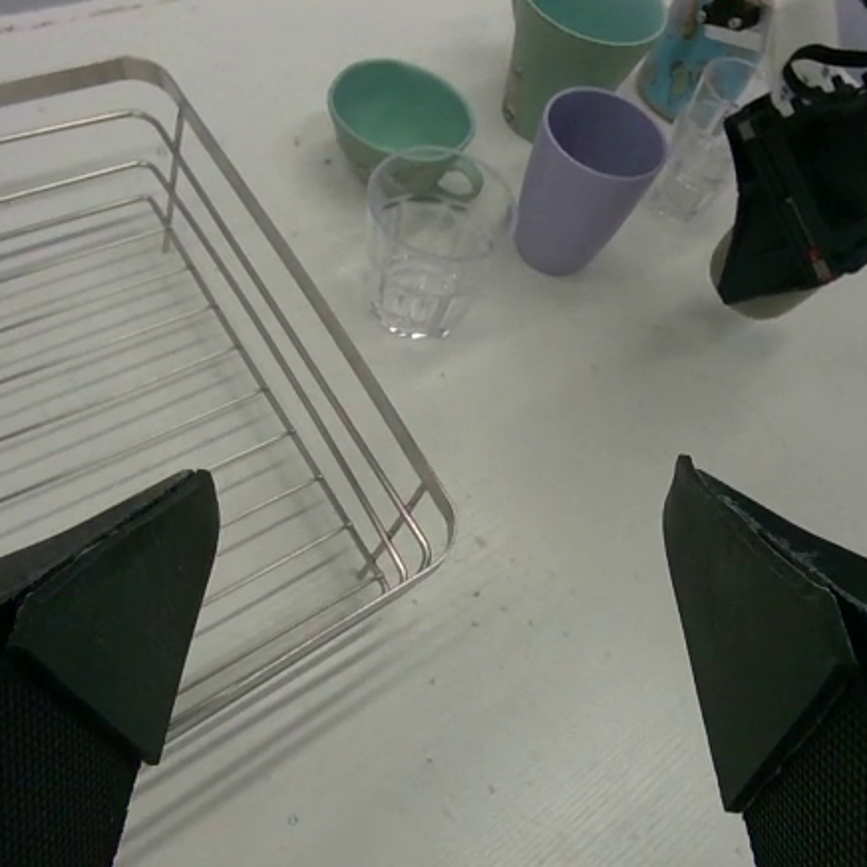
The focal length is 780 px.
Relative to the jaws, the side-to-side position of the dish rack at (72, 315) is 21.8 cm to the left.
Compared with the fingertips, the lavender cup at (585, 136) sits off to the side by 8.1 cm to the right.
